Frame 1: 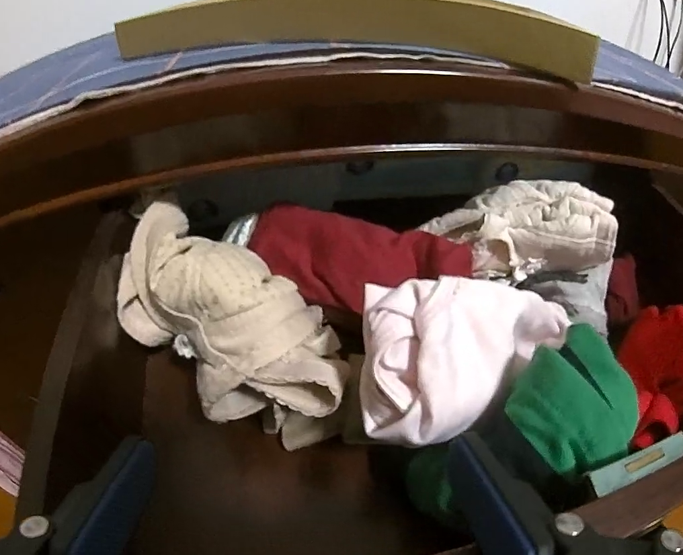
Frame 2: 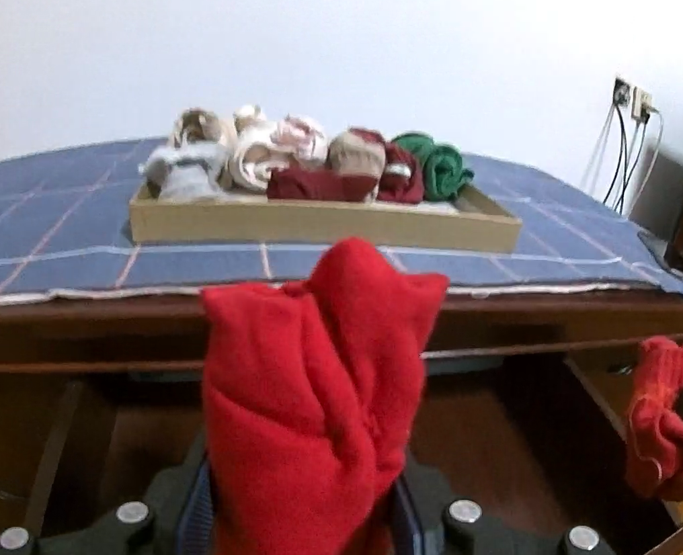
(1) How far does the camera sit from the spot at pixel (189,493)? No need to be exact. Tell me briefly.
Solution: 7 centimeters, roughly.
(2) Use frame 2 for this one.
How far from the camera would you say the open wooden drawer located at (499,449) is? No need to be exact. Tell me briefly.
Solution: 33 centimeters.
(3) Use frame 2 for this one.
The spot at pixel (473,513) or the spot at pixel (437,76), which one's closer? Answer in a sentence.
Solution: The spot at pixel (473,513) sits closer.
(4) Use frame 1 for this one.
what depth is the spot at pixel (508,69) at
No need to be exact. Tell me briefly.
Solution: Looks like 18 centimeters.
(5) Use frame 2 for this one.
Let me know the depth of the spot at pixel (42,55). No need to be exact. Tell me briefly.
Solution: Approximately 52 centimeters.
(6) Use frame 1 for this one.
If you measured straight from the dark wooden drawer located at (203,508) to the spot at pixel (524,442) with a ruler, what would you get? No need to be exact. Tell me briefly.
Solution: Roughly 13 centimeters in a straight line.
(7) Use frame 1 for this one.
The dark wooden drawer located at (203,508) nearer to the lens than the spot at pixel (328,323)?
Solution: yep
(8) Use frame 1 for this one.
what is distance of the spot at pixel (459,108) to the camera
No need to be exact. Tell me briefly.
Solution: Somewhere near 18 centimeters.
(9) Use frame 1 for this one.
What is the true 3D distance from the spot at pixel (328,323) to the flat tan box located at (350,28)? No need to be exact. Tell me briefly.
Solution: Looks like 15 centimeters.
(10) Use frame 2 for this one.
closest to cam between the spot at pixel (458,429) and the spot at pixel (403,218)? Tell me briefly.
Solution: The spot at pixel (403,218).
